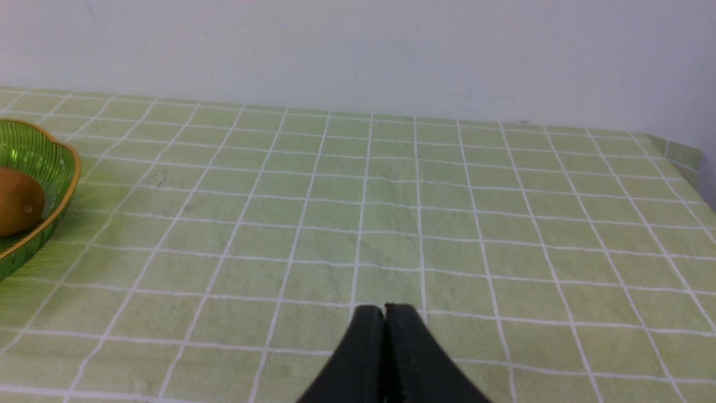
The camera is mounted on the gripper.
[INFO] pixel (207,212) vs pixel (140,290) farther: pixel (207,212)
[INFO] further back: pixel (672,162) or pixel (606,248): pixel (672,162)
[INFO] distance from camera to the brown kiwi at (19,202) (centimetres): 35.3
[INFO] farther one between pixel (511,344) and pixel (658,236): pixel (658,236)
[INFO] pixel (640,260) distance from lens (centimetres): 38.2
